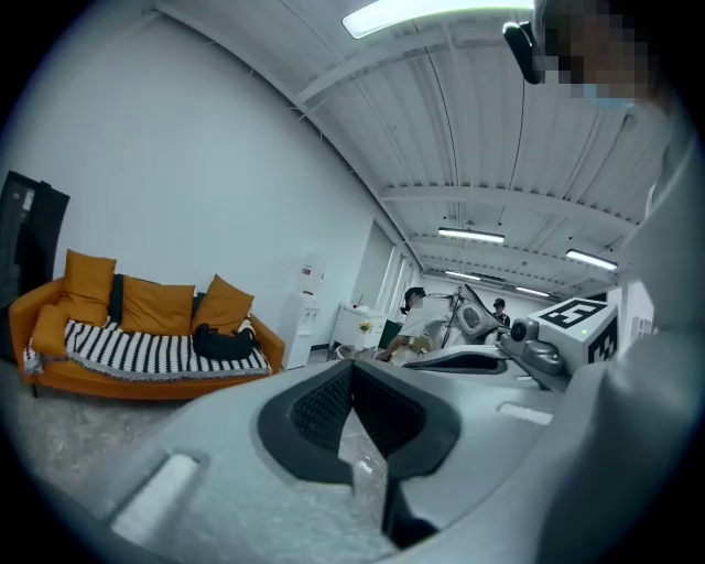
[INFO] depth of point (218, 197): 4 feet
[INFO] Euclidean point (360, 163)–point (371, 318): 8 feet
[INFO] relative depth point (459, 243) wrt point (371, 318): 3 feet
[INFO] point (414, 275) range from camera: 16 feet
